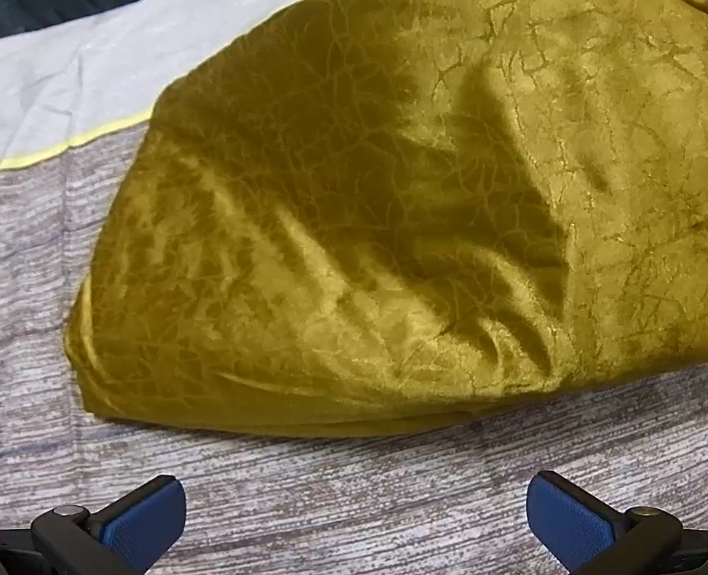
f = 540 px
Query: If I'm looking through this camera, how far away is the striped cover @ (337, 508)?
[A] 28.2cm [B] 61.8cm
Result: A
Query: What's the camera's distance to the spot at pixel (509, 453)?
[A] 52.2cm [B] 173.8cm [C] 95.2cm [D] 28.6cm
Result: D
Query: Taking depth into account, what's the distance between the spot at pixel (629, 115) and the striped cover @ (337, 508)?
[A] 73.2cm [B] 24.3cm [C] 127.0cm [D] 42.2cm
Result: B
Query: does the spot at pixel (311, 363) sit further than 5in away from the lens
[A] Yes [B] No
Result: A
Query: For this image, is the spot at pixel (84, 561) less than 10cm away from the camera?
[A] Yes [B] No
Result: A
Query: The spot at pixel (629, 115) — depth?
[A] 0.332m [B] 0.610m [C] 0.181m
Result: C
